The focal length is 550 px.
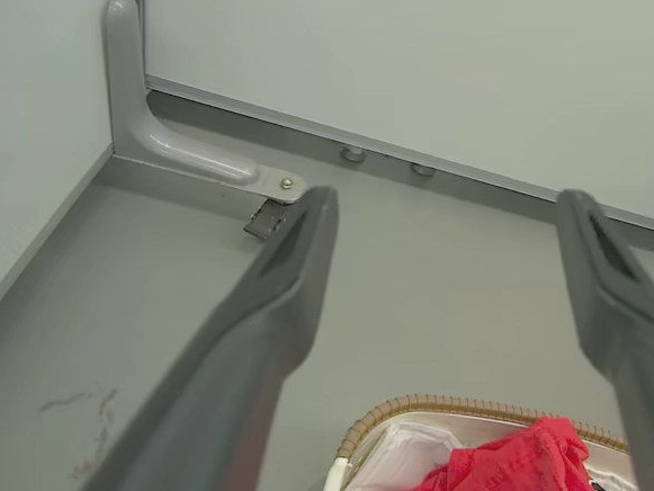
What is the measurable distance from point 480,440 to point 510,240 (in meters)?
0.389

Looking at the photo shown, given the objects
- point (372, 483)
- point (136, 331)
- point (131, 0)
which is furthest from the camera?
point (136, 331)

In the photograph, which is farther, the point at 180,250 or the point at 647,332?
the point at 180,250

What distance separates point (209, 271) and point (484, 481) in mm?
385

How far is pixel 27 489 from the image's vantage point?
496 millimetres

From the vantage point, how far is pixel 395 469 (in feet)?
1.436

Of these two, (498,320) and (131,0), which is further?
(498,320)

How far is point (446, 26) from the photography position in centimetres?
59.0

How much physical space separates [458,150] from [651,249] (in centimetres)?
38.7

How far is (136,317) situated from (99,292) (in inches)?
1.93

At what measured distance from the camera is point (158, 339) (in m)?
0.593

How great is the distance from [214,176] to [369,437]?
347 millimetres

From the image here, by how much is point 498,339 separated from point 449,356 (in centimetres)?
7.2

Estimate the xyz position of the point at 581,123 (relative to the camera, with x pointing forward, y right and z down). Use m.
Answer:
(0.650, 0.328, -0.156)

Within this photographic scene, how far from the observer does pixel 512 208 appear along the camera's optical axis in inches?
32.19

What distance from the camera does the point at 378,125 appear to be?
710mm

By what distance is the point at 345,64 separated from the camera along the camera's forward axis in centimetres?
65.1

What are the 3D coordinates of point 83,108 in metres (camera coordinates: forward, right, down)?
(0.539, -0.222, -0.129)

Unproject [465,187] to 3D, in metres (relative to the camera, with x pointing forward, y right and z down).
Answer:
(0.828, 0.216, -0.090)

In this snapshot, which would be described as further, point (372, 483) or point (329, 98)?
point (329, 98)

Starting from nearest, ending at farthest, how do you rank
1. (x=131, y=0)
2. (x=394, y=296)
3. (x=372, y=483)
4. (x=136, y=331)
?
(x=372, y=483) → (x=131, y=0) → (x=136, y=331) → (x=394, y=296)

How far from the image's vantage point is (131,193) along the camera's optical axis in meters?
0.701

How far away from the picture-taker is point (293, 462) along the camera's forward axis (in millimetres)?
538
